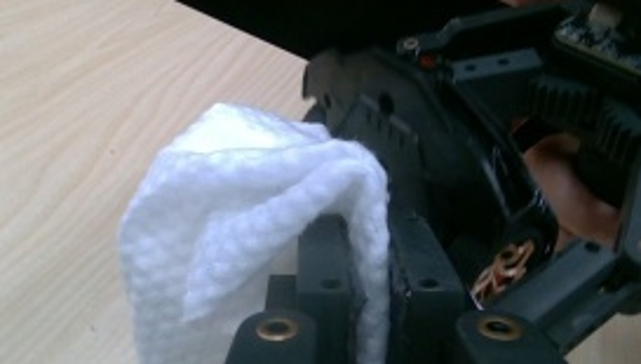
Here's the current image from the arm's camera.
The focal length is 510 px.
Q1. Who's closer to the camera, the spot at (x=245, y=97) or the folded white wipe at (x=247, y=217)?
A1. The folded white wipe at (x=247, y=217).

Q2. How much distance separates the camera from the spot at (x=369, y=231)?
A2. 0.093m.

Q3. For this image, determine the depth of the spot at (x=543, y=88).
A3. 0.154m.

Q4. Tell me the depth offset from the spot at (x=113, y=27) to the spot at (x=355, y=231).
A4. -0.319m.

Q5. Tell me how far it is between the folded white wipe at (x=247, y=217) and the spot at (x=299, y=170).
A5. 0.013m.

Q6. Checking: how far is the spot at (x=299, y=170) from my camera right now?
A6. 0.097m.

